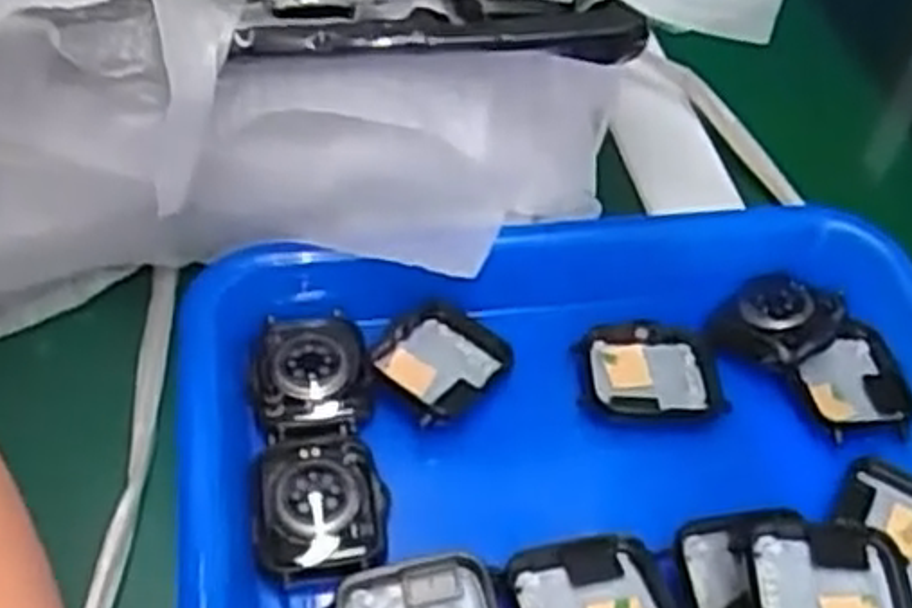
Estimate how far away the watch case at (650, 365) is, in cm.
37.5
